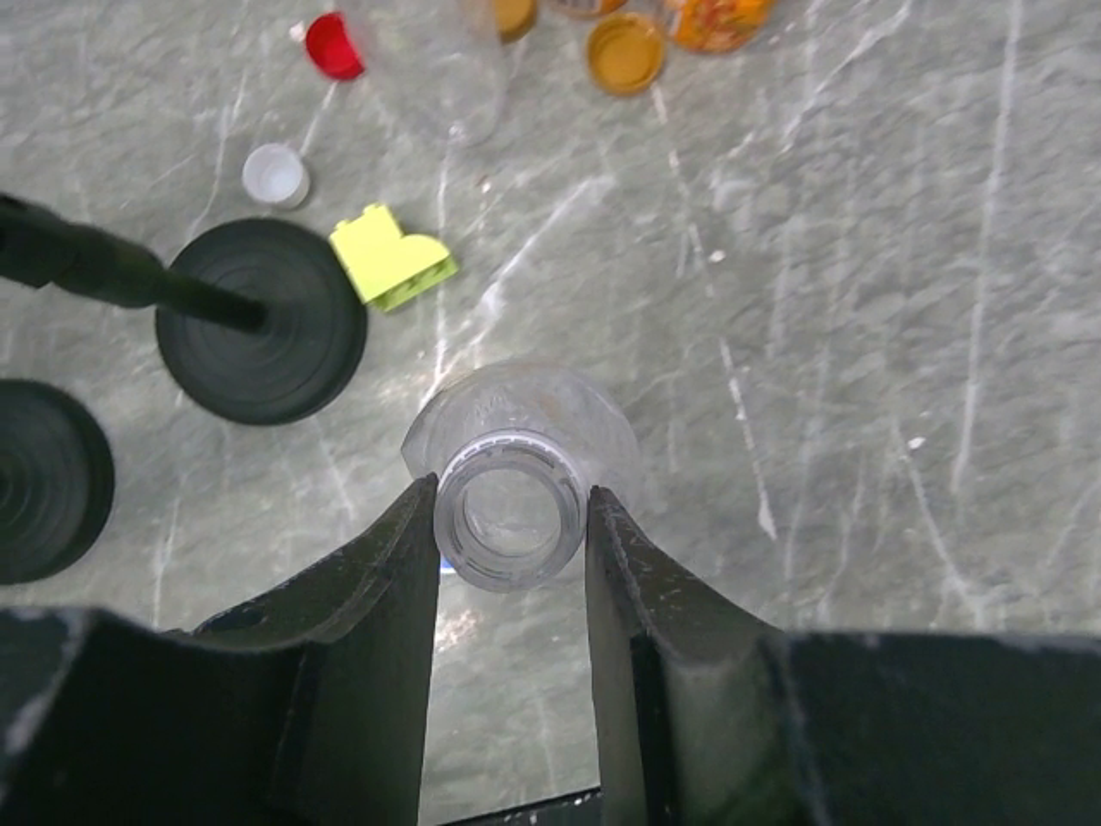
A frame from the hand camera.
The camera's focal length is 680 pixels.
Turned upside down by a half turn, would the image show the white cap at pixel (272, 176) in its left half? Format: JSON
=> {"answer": "no"}
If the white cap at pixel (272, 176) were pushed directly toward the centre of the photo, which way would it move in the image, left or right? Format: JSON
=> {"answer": "right"}
